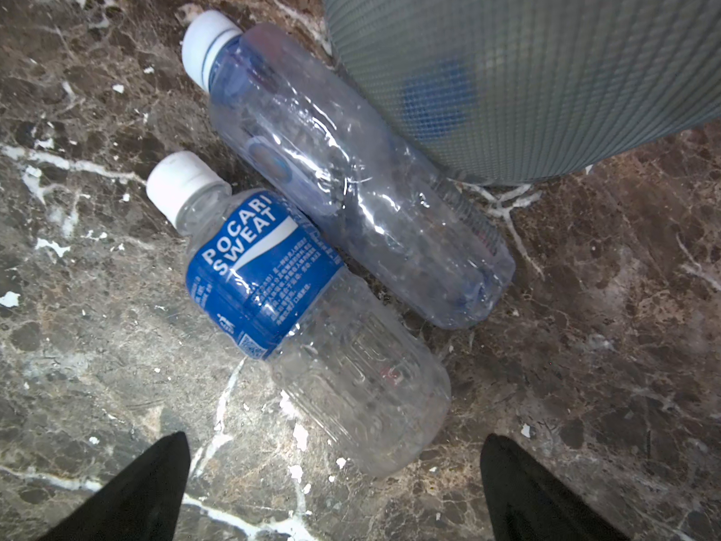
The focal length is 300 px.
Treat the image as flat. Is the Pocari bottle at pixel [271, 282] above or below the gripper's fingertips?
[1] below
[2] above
[2]
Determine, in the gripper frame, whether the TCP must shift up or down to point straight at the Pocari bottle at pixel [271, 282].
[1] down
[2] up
[2]
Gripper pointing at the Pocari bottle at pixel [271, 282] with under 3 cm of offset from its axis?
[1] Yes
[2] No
[2]
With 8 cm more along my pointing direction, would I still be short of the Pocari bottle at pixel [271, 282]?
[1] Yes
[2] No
[2]
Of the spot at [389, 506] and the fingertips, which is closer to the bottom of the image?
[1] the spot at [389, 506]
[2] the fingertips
[1]
